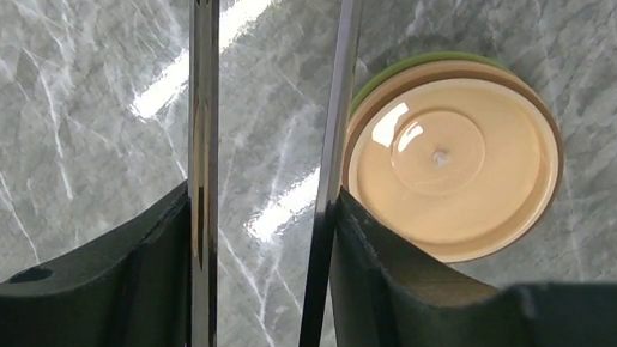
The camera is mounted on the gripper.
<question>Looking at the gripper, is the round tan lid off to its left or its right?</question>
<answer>Right.</answer>
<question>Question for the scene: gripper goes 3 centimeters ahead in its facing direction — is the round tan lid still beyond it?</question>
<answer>Yes.</answer>
